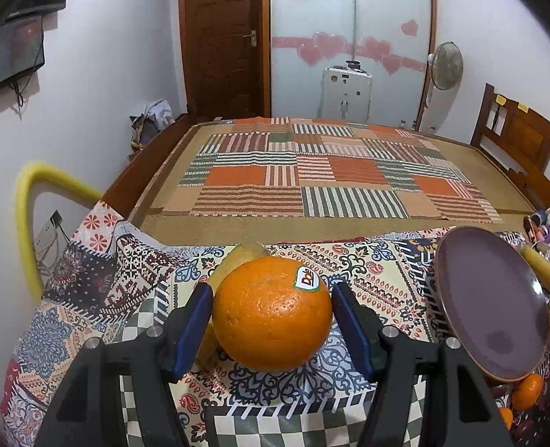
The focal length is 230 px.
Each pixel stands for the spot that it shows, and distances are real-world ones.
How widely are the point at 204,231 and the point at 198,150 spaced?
47.2 centimetres

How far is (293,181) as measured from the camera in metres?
0.66

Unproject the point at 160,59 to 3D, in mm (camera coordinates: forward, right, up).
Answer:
(1599, -1113, 1618)

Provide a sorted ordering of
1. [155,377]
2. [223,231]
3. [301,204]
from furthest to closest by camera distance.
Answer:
1. [301,204]
2. [223,231]
3. [155,377]

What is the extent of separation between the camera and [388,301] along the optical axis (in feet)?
0.58

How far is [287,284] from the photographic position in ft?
0.34

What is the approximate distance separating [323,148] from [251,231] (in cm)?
51.1

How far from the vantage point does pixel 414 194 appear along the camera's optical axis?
625mm

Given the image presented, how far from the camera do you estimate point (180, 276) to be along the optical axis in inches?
8.11

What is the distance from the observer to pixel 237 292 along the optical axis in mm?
103

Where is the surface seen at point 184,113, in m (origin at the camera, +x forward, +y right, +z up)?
(2.335, -1.070, 1.301)

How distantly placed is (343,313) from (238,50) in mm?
2625

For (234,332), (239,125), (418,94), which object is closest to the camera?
(234,332)

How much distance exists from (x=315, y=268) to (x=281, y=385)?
111 mm

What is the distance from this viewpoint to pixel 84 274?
0.30 meters

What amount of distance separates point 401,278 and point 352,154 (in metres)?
0.71

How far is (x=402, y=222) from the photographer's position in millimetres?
529

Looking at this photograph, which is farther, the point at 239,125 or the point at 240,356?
the point at 239,125

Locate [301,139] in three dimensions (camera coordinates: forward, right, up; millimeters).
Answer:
(899, 108, 349)

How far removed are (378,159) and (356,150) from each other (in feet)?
0.33

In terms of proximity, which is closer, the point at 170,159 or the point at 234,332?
the point at 234,332

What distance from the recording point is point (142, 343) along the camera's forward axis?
0.206 feet

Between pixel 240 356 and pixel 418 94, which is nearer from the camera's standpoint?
pixel 240 356
